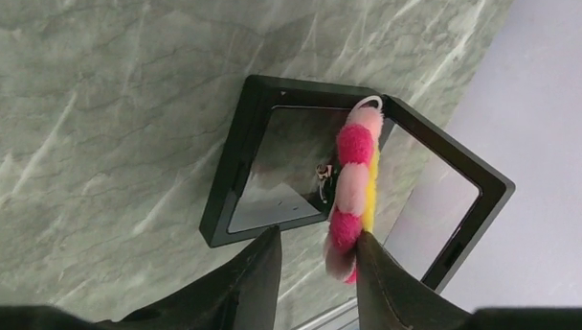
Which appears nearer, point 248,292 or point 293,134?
point 248,292

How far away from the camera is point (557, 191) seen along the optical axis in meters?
0.262

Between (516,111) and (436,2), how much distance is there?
13.9 cm

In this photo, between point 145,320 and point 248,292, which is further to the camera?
point 248,292

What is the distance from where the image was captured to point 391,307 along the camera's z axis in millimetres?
74

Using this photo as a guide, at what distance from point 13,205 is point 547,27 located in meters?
0.290

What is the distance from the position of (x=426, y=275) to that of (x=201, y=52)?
114mm

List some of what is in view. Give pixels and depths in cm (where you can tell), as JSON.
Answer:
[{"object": "grey-green veined counter", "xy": [63, 101], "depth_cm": 11.0}, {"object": "tiny pink-and-yellow flower brooch", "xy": [350, 196]}]

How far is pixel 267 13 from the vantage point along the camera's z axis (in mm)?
130

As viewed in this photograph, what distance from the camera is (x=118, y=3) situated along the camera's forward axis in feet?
0.342

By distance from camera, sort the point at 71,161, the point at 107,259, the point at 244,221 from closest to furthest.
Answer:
the point at 71,161 < the point at 107,259 < the point at 244,221

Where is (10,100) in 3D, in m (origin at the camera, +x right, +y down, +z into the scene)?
(-0.064, -0.015, 0.103)

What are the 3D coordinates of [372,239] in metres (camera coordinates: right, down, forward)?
(0.025, 0.023, 0.124)

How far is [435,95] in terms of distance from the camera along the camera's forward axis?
0.223 metres

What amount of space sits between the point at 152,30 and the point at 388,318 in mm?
92

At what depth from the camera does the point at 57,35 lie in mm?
101

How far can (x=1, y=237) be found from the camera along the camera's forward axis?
0.121 m

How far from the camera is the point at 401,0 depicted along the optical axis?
0.163 metres
